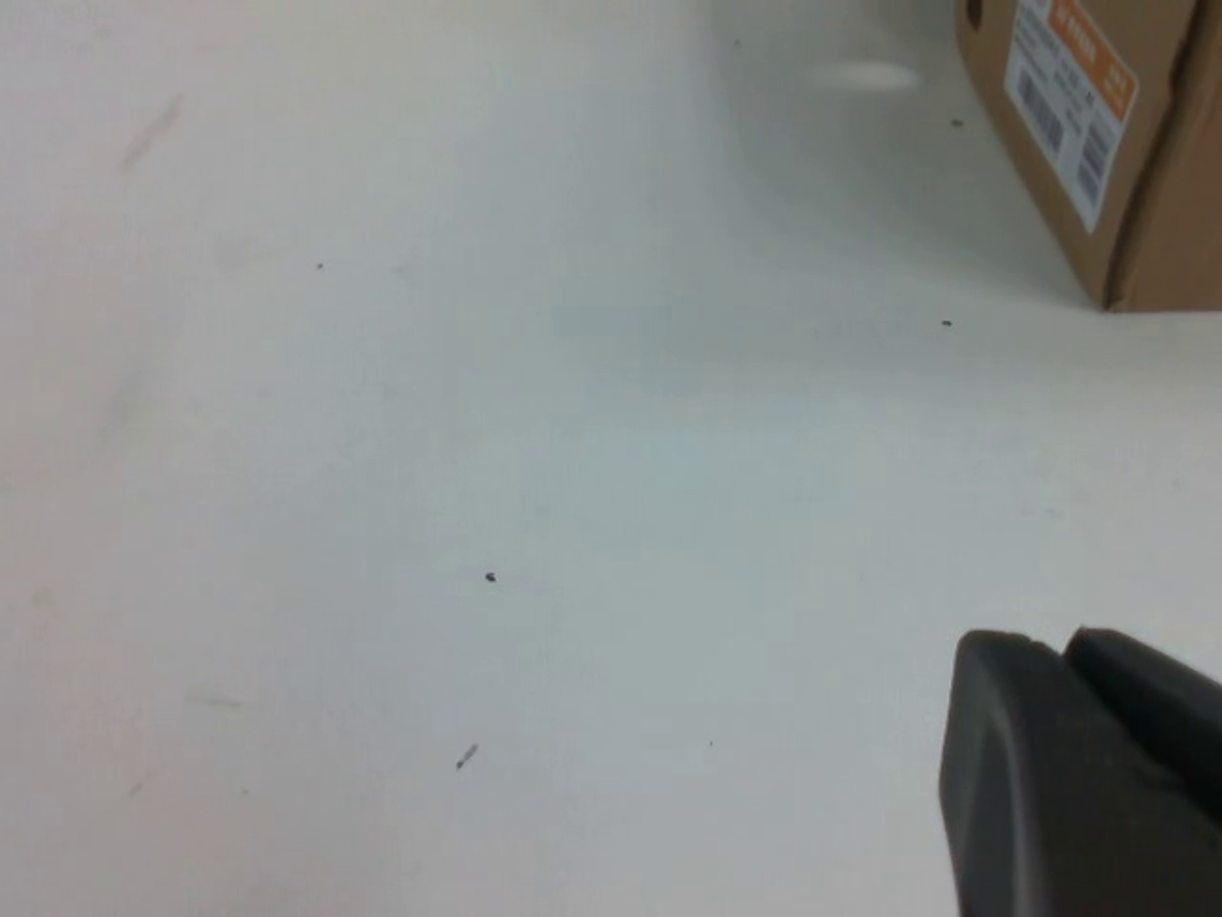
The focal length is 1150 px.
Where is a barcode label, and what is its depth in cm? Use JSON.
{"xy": [1096, 153], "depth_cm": 35.6}
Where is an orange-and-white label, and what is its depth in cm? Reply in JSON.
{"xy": [1072, 86], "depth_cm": 37.3}
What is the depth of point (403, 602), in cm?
28.6
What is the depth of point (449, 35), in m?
0.523
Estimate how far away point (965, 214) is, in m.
0.406
